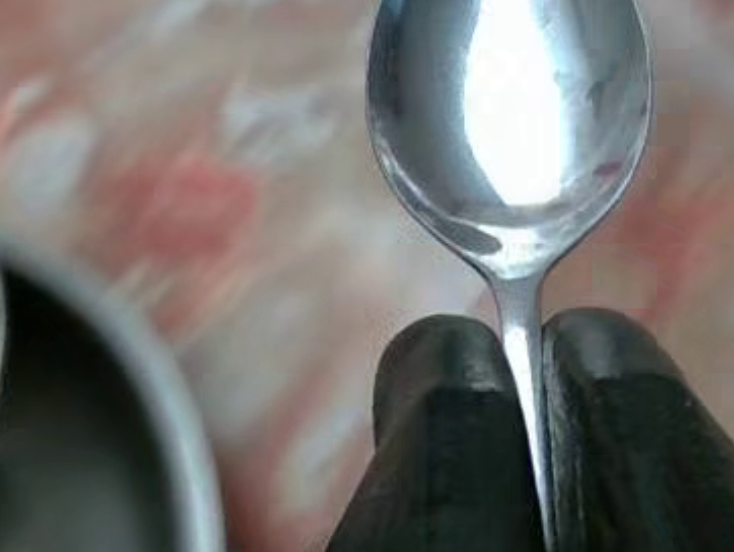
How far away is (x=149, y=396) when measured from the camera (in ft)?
0.509

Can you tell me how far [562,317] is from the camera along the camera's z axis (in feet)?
0.311

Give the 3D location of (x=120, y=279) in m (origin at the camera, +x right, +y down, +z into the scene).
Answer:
(-0.065, 0.001, 0.219)

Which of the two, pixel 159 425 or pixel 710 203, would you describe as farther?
pixel 710 203

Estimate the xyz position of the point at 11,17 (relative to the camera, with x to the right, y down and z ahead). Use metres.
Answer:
(-0.129, -0.093, 0.308)

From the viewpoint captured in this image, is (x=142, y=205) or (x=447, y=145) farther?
(x=142, y=205)

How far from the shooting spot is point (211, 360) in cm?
19.8

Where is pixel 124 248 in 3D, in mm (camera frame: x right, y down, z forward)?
(-66, -7, 226)

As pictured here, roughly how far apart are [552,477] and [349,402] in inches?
4.34

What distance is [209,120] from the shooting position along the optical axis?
25.6 cm

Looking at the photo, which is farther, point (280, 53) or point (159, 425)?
point (280, 53)

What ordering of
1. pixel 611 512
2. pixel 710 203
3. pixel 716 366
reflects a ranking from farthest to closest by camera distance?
pixel 710 203 → pixel 716 366 → pixel 611 512

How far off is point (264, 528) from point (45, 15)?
0.727 feet

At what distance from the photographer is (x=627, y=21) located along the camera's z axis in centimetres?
12.2

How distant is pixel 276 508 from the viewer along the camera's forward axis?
170 mm

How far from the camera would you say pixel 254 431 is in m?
0.184

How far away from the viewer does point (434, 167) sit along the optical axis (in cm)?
12.2

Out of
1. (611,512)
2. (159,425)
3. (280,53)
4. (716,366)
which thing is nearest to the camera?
(611,512)

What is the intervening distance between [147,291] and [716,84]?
171 millimetres

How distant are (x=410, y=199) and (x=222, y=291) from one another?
100 mm

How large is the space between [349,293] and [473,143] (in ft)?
0.299

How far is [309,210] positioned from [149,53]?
0.097m

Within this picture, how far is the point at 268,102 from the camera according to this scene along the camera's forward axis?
0.257 metres
